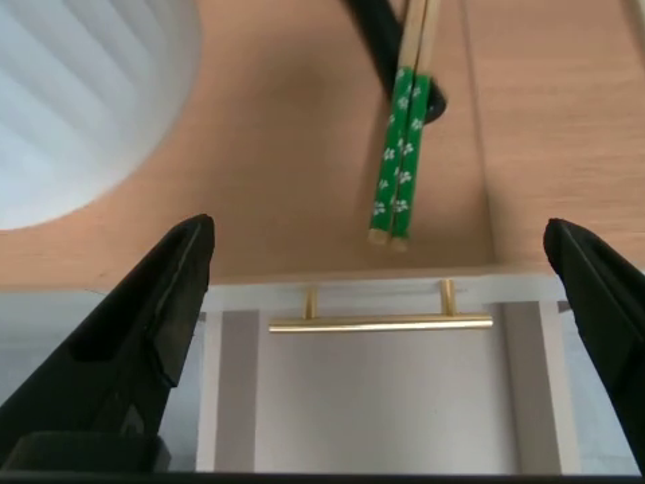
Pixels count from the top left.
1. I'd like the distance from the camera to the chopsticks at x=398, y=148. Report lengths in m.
Approximately 0.18 meters.
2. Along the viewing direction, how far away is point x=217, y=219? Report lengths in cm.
Approximately 19 centimeters.
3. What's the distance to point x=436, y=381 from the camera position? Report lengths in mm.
Approximately 542 millimeters.
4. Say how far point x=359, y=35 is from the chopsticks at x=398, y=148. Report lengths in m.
Approximately 0.06 meters.
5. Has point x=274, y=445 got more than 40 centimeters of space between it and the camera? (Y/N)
Y.
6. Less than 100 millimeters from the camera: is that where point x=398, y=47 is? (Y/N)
N.
